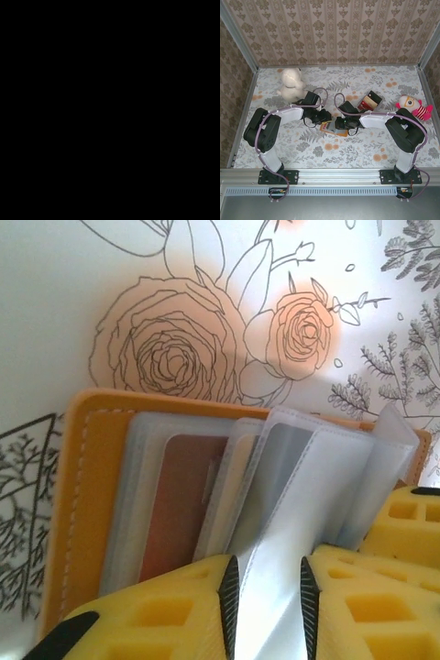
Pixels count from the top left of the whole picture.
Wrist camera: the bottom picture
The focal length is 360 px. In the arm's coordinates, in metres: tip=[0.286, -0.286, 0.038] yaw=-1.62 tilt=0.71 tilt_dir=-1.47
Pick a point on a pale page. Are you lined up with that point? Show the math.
Pale page: at (315, 496)
Going straight down, the gripper lands at: (245, 552)
Gap right in the image ≈ 0.022 m
Gap up in the image ≈ 0.011 m
Image right, in the arm's axes = (cos(yaw), sin(yaw)) = (cos(-1.62), sin(-1.62)) = (-0.049, -0.999)
Image up, in the arm's axes = (-sin(yaw), cos(yaw)) = (0.999, -0.049)
Move = gap right × image right + gap up × image up = 0.022 × (-0.049, -0.999) + 0.011 × (0.999, -0.049) = (0.010, -0.023) m
Goal = tip + move = (0.286, -0.286) + (0.010, -0.023) = (0.296, -0.309) m
Length of the move = √(0.010² + (-0.023)²) = 0.025 m
Lined up (within 0.02 m)? 0.025 ≥ 0.02, so no
